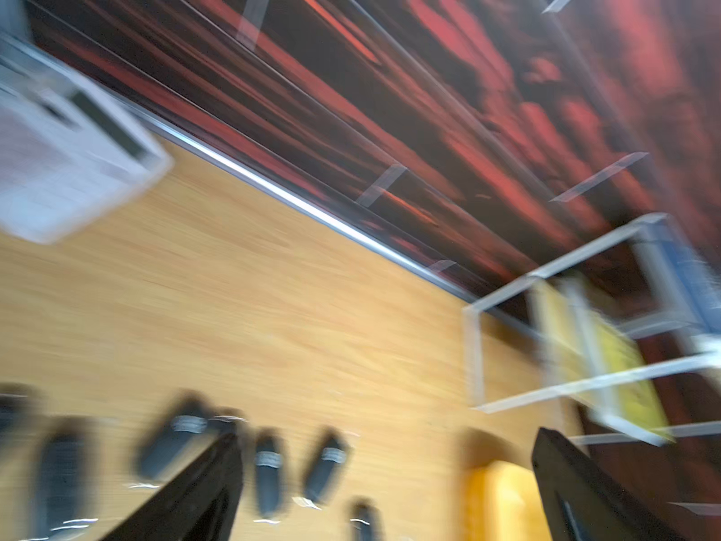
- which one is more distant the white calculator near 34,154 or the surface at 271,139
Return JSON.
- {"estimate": "surface at 271,139"}
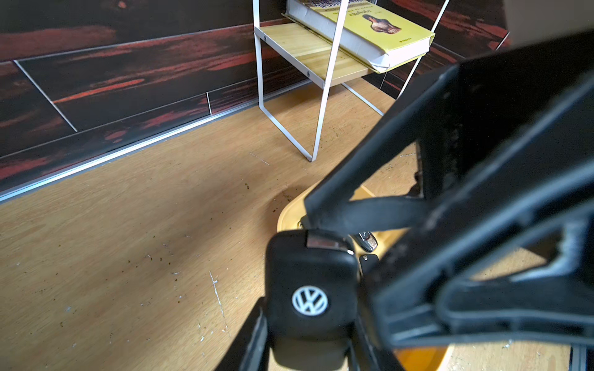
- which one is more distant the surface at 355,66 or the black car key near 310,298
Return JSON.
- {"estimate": "surface at 355,66"}
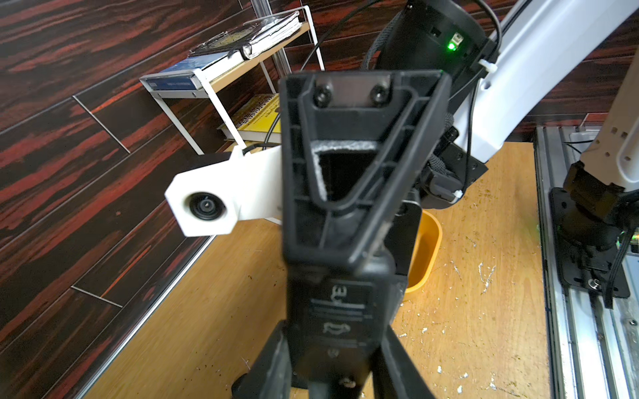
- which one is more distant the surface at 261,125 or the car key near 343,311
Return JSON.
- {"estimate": "surface at 261,125"}
